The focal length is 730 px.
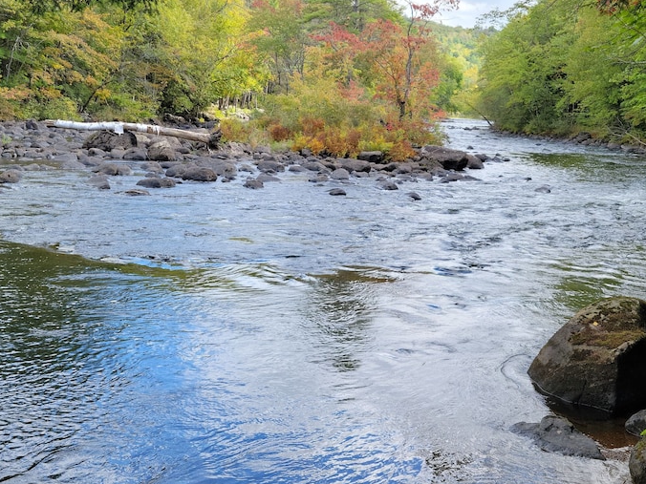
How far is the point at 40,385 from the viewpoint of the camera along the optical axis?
588 centimetres

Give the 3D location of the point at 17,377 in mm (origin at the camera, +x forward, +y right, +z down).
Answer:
(6007, -2379, 1076)

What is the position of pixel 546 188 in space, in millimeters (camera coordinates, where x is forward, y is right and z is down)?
(20032, 6231, -1501)

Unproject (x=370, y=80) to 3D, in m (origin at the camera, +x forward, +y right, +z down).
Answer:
(31.12, 2.04, -6.74)

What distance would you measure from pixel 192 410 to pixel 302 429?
0.87m

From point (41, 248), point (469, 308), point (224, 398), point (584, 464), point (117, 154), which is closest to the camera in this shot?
point (584, 464)

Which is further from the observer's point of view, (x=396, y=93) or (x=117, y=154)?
(x=396, y=93)

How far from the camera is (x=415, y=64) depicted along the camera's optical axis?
1158 inches

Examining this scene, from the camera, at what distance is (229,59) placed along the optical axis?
1641 inches

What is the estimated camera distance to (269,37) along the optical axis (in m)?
46.7

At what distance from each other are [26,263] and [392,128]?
19.2 meters

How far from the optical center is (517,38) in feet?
159

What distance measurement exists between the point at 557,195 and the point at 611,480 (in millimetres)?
15495

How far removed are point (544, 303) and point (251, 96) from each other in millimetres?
47461

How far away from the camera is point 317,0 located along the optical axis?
4941 centimetres

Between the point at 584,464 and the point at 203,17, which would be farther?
the point at 203,17

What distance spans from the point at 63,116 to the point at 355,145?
14.1 meters

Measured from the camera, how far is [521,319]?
7970 mm

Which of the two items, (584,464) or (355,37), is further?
(355,37)

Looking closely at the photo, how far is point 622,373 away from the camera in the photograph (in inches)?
217

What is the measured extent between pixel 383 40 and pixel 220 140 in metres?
8.21

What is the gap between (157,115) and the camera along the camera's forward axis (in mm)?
38209

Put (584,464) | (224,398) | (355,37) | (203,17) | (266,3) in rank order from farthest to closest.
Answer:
(266,3), (203,17), (355,37), (224,398), (584,464)
